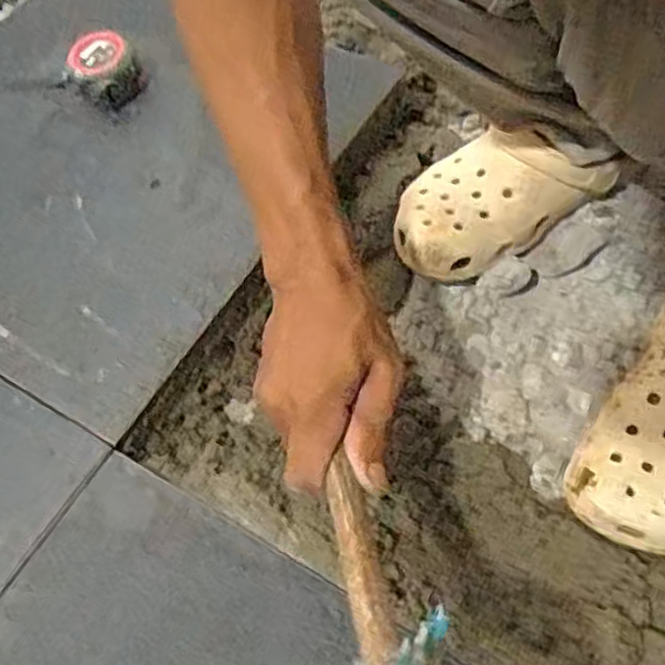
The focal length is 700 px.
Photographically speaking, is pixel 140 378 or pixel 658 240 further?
pixel 658 240

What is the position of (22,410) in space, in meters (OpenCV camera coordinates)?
(-0.210, 0.053, 0.472)

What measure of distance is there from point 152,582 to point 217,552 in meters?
0.040

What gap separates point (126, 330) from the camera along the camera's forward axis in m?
0.498

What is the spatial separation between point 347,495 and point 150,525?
15.5cm

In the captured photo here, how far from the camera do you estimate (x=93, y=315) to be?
50.4 cm

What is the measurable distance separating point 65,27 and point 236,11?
0.405 m

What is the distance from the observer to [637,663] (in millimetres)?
392

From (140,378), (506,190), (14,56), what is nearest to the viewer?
(140,378)

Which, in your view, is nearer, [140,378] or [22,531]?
[22,531]

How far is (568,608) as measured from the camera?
1.393 feet

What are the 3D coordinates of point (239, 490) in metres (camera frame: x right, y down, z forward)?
(-0.058, 0.099, 0.437)

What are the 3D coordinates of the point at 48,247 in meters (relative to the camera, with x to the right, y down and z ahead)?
(-0.221, -0.066, 0.543)

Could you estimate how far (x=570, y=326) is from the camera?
1.727 feet

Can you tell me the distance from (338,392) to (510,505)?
17.2cm

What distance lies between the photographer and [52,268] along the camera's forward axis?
20.97 inches

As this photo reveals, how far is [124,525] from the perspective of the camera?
0.426 m

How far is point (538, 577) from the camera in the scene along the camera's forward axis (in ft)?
1.432

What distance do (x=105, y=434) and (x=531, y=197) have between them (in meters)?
0.354

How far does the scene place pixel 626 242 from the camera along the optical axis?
0.556m

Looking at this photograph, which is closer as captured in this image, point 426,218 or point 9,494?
point 9,494

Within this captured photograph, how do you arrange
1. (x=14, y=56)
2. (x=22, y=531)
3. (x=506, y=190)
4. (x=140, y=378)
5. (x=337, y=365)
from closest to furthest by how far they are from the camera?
(x=337, y=365) < (x=22, y=531) < (x=140, y=378) < (x=506, y=190) < (x=14, y=56)

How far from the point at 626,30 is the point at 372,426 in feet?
0.740
